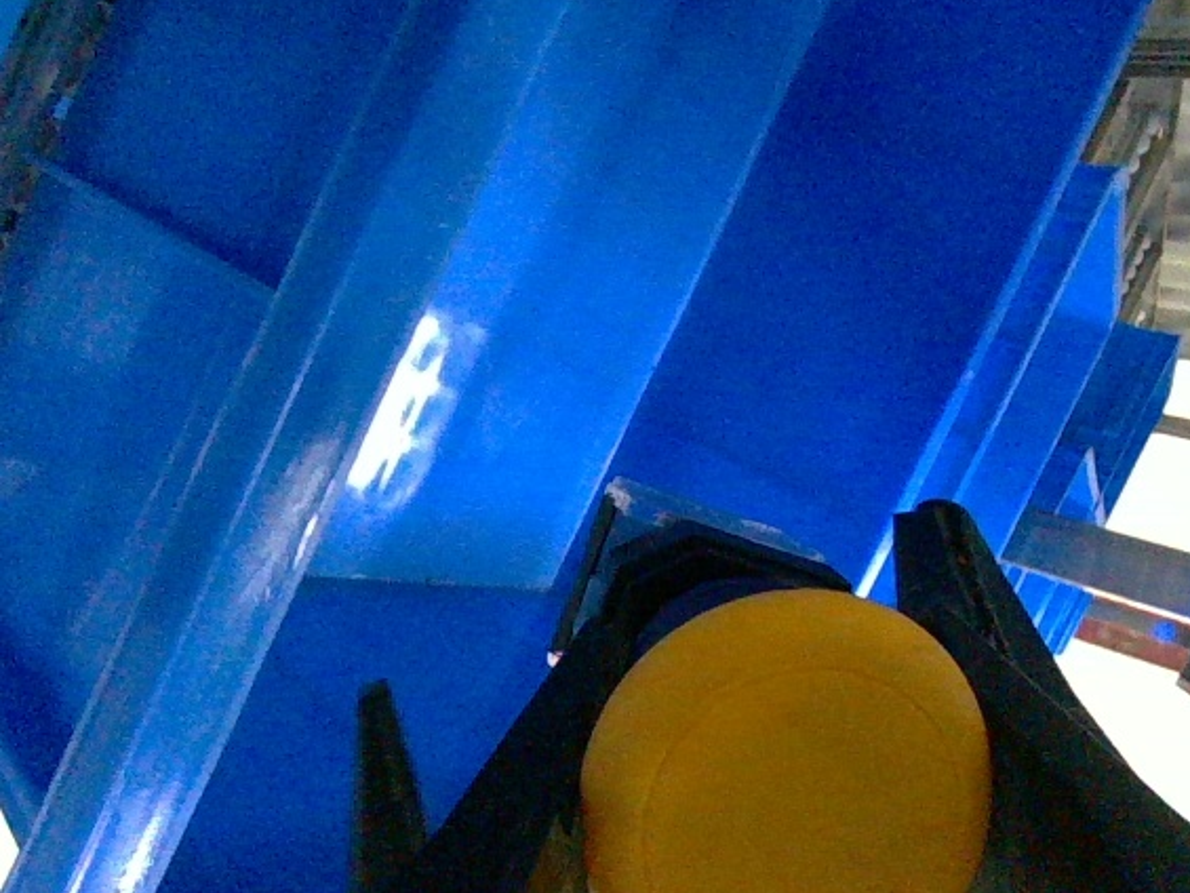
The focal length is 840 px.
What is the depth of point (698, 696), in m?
0.074
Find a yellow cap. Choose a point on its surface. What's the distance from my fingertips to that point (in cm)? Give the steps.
Where the fingertips would meet: at (746, 633), depth ~ 10.2 cm
Yellow cap: at (788, 774), depth ~ 7.4 cm
Ahead = object depth - fingertip depth = 7.4 - 10.2 = -2.8 cm
Right of the fingertips ~ 0.1 cm
Down from the fingertips ~ 0.7 cm
Straight-line distance = sqrt(ahead**2 + right**2 + down**2) = sqrt((-2.8)**2 + 0.1**2 + 0.7**2) = 2.9 cm
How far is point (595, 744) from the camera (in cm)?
7.6
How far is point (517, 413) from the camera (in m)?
0.384
